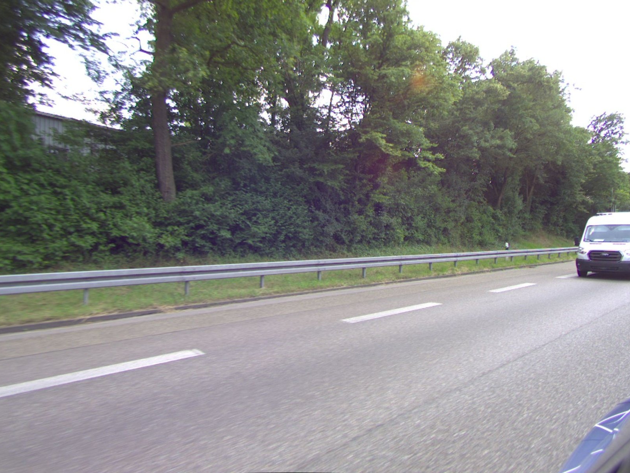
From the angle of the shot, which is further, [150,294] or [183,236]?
[183,236]

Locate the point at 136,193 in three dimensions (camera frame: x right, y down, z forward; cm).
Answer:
(-522, -120, 1114)

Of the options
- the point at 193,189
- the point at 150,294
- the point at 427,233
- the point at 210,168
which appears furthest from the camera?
the point at 427,233

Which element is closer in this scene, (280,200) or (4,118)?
(4,118)

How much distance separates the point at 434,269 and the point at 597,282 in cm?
506

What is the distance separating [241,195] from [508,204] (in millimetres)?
23567

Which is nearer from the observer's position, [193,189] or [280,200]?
[193,189]

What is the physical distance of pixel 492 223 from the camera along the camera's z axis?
2719 centimetres

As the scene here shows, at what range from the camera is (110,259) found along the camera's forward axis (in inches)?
402

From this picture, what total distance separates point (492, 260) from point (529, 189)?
793 inches

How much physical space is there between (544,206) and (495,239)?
52.6ft

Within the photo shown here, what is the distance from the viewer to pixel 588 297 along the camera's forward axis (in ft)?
32.7

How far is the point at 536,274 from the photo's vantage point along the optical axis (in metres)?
16.1

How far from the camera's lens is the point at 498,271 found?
1749cm

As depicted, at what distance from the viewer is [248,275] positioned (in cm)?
936

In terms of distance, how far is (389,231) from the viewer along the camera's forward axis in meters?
19.1

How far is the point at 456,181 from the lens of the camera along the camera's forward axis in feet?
81.1

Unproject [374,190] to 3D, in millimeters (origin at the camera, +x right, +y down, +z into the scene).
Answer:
(2628, -1985, 17582)

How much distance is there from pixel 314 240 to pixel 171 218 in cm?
568

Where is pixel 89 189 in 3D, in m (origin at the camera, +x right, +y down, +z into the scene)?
(-6.09, -1.22, 10.23)

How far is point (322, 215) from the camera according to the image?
15035mm

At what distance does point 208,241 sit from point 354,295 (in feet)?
16.6

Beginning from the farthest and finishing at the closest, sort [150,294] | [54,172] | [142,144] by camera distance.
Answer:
[142,144]
[54,172]
[150,294]
